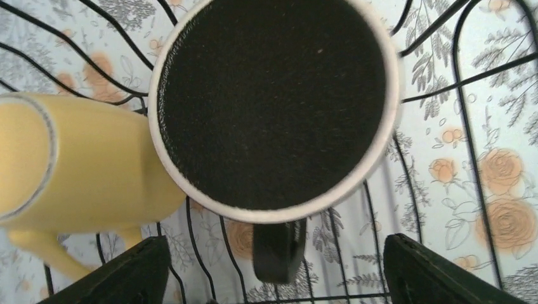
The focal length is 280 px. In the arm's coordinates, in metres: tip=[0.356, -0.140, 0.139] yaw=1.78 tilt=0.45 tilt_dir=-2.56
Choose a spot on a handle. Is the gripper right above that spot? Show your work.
Handle: pixel (279, 239)
Spot straight below the gripper: (278, 244)
Offset right in the picture ≈ 0.000 m
Offset up in the picture ≈ 0.002 m
Picture right, in the arm's axes = (cos(yaw), sin(yaw)) = (cos(1.78), sin(1.78)) = (-0.208, 0.978)
Picture up, in the arm's axes = (-sin(yaw), cos(yaw)) = (-0.978, -0.208)
Move = offset right · picture right + offset up · picture up = 0.000 · (-0.208, 0.978) + 0.002 · (-0.978, -0.208) = (-0.002, 0.000) m
Target = tip + move = (0.356, -0.140) + (-0.002, 0.000) = (0.354, -0.140) m
Length of the move = √((-0.002)² + 0.000²) = 0.002 m
Lined up (within 0.02 m)? 0.002 < 0.02, so yes
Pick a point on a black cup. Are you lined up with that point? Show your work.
Black cup: pixel (273, 114)
Spot straight below the gripper: (278, 244)
Offset right in the picture ≈ 0.001 m
Offset up in the picture ≈ 0.046 m
Picture right, in the arm's axes = (cos(yaw), sin(yaw)) = (cos(1.78), sin(1.78)) = (-0.208, 0.978)
Picture up, in the arm's axes = (-sin(yaw), cos(yaw)) = (-0.978, -0.208)
Move = offset right · picture right + offset up · picture up = 0.001 · (-0.208, 0.978) + 0.046 · (-0.978, -0.208) = (-0.045, -0.009) m
Target = tip + move = (0.356, -0.140) + (-0.045, -0.009) = (0.311, -0.149) m
Length of the move = √((-0.045)² + (-0.009)²) = 0.046 m
Lined up (within 0.02 m)? 0.046 ≥ 0.02, so no
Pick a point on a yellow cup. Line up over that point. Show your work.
Yellow cup: pixel (86, 183)
Spot straight below the gripper: (278, 244)
Offset right in the picture ≈ -0.089 m
Offset up in the picture ≈ 0.020 m
Picture right, in the arm's axes = (cos(yaw), sin(yaw)) = (cos(1.78), sin(1.78)) = (-0.208, 0.978)
Picture up, in the arm's axes = (-sin(yaw), cos(yaw)) = (-0.978, -0.208)
Move = offset right · picture right + offset up · picture up = -0.089 · (-0.208, 0.978) + 0.020 · (-0.978, -0.208) = (-0.001, -0.091) m
Target = tip + move = (0.356, -0.140) + (-0.001, -0.091) = (0.355, -0.231) m
Length of the move = √((-0.001)² + (-0.091)²) = 0.091 m
Already lined up (within 0.02 m)? 0.091 ≥ 0.02, so no
